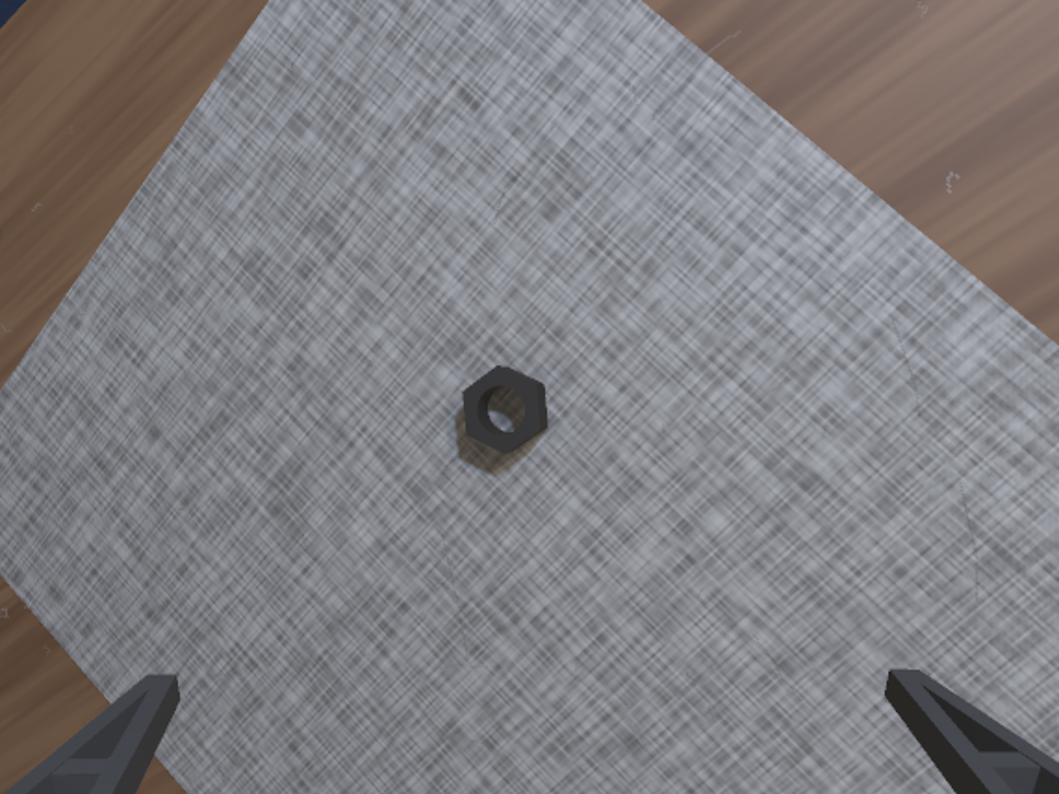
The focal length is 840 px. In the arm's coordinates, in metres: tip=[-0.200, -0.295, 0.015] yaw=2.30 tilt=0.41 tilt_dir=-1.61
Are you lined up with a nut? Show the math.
Nut: pixel (483, 420)
Going straight down, the gripper lands at: (624, 535)
Error right in the image ≈ -0.036 m
Error up in the image ≈ 0.029 m
Image right, in the arm's axes = (cos(yaw), sin(yaw)) = (cos(2.30), sin(2.30)) = (-0.666, 0.746)
Image up, in the arm's axes = (-sin(yaw), cos(yaw)) = (-0.746, -0.666)
Move = error right × image right + error up × image up = -0.036 × (-0.666, 0.746) + 0.029 × (-0.746, -0.666) = (0.002, -0.046) m
Goal = tip + move = (-0.200, -0.295) + (0.002, -0.046) = (-0.198, -0.341) m
Length of the move = √(0.002² + (-0.046)²) = 0.046 m
Lined up (within 0.02 m)? 0.046 ≥ 0.02, so no
